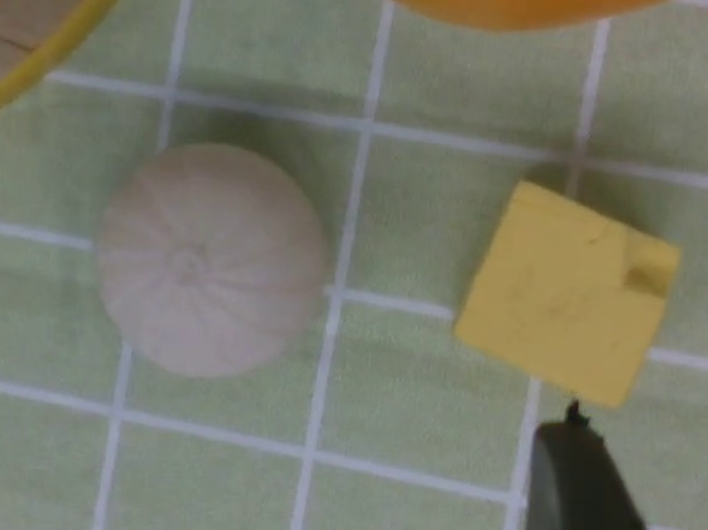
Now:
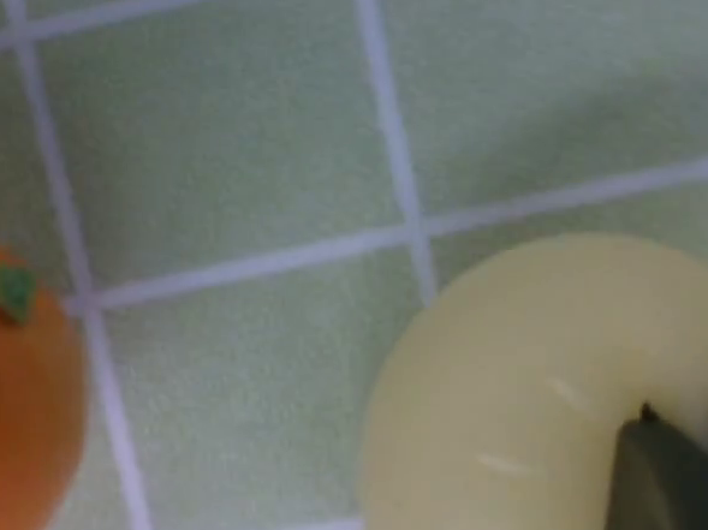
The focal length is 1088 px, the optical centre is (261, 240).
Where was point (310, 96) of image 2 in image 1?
out of view
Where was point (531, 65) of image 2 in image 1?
out of view
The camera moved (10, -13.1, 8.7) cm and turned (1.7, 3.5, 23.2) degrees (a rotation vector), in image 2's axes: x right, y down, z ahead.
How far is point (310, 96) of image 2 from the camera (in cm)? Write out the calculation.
Match in image 1: out of view, so can't triangulate
Depth by eye: about 15.3 cm
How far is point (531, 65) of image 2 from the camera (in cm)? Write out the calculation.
Match in image 1: out of view, so can't triangulate
Depth by eye: about 14.9 cm
